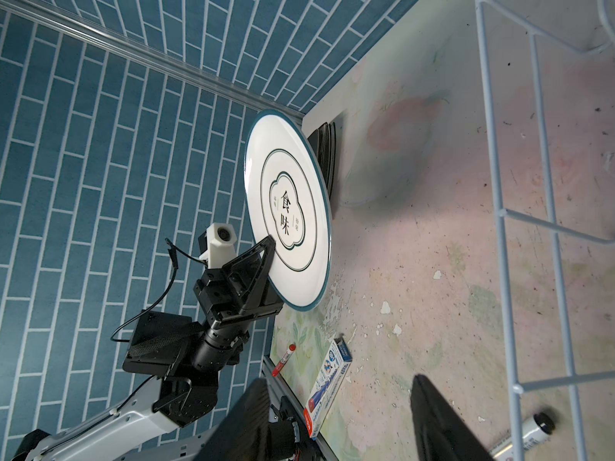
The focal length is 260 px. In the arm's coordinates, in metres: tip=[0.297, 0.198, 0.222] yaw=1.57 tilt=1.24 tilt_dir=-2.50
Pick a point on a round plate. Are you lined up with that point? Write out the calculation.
Round plate: pixel (284, 183)
Spot straight below the gripper: (576, 371)
Error right in the picture ≈ -0.121 m
Error up in the picture ≈ 0.159 m
Picture right, in the arm's axes = (cos(yaw), sin(yaw)) = (cos(1.57), sin(1.57)) = (0.001, 1.000)
Picture up, in the arm's axes = (-sin(yaw), cos(yaw)) = (-1.000, 0.001)
Move = error right * picture right + error up * picture up = -0.121 * (0.001, 1.000) + 0.159 * (-1.000, 0.001) = (-0.159, -0.121) m
Goal = tip + move = (0.297, 0.198) + (-0.159, -0.121) = (0.138, 0.077) m
Length of the move = sqrt((-0.159)^2 + (-0.121)^2) = 0.200 m
Lined up (within 0.02 m)? 0.200 >= 0.02, so no
